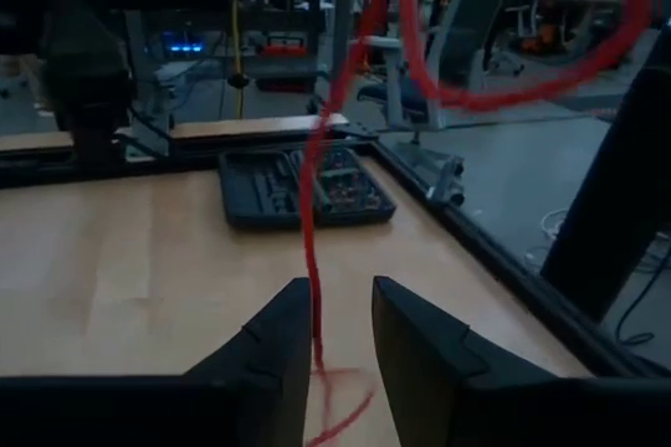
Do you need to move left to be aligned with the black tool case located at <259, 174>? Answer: yep
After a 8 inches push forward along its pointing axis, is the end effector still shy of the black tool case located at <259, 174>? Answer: yep
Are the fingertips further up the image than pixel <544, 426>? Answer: yep
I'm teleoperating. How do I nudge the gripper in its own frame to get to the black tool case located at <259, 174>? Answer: 2.5 inches left, 2.4 inches down and 15.4 inches forward
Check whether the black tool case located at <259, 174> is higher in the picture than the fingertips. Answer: yep
